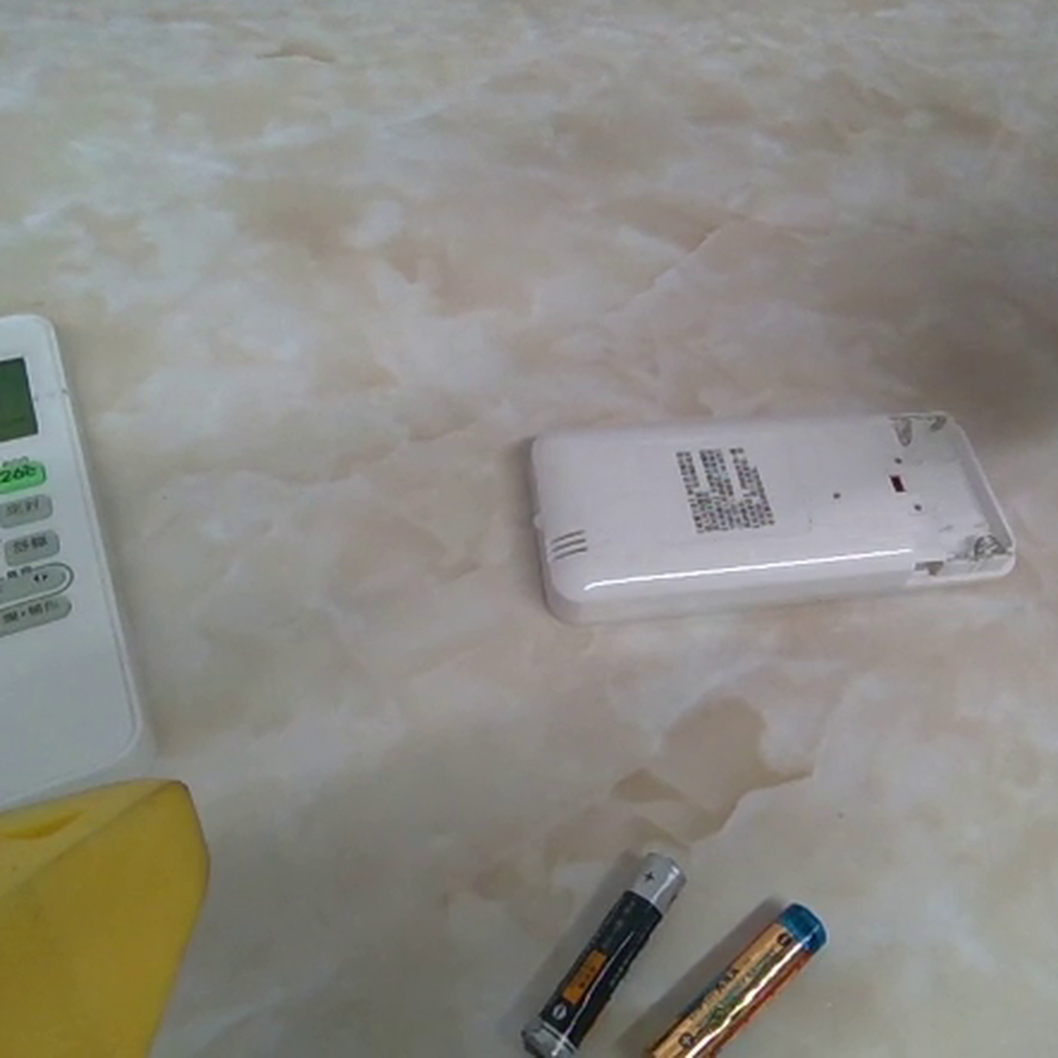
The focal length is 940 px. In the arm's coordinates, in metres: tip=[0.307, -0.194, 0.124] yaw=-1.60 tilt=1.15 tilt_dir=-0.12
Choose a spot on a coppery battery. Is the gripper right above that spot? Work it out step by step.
Coppery battery: pixel (741, 985)
Spot straight below the gripper: (563, 1026)
Gap right in the image ≈ 0.034 m
Gap up in the image ≈ 0.009 m
Image right, in the arm's axes = (cos(yaw), sin(yaw)) = (cos(-1.60), sin(-1.60)) = (-0.029, -1.000)
Image up, in the arm's axes = (-sin(yaw), cos(yaw)) = (1.000, -0.029)
Move = gap right × image right + gap up × image up = 0.034 × (-0.029, -1.000) + 0.009 × (1.000, -0.029) = (0.008, -0.034) m
New position = tip + move = (0.307, -0.194) + (0.008, -0.034) = (0.315, -0.228) m
Distance to move = √(0.008² + (-0.034)²) = 0.035 m
Lined up (within 0.02 m)? 0.035 ≥ 0.02, so no
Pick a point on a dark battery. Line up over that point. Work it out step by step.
Dark battery: pixel (607, 963)
Spot straight below the gripper: (563, 1026)
Gap right in the image ≈ 0.008 m
Gap up in the image ≈ 0.011 m
Image right, in the arm's axes = (cos(yaw), sin(yaw)) = (cos(-1.60), sin(-1.60)) = (-0.029, -1.000)
Image up, in the arm's axes = (-sin(yaw), cos(yaw)) = (1.000, -0.029)
Move = gap right × image right + gap up × image up = 0.008 × (-0.029, -1.000) + 0.011 × (1.000, -0.029) = (0.011, -0.008) m
New position = tip + move = (0.307, -0.194) + (0.011, -0.008) = (0.318, -0.202) m
Distance to move = √(0.011² + (-0.008)²) = 0.014 m
Lined up before the move (within 0.02 m)? 0.014 < 0.02, so yes
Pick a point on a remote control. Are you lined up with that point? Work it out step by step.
Remote control: pixel (763, 514)
Spot straight below the gripper: (563, 1026)
Gap right in the image ≈ 0.041 m
Gap up in the image ≈ 0.115 m
Image right, in the arm's axes = (cos(yaw), sin(yaw)) = (cos(-1.60), sin(-1.60)) = (-0.029, -1.000)
Image up, in the arm's axes = (-sin(yaw), cos(yaw)) = (1.000, -0.029)
Move = gap right × image right + gap up × image up = 0.041 × (-0.029, -1.000) + 0.115 × (1.000, -0.029) = (0.114, -0.044) m
New position = tip + move = (0.307, -0.194) + (0.114, -0.044) = (0.421, -0.238) m
Distance to move = √(0.114² + (-0.044)²) = 0.122 m
Lined up (within 0.02 m)? 0.122 ≥ 0.02, so no
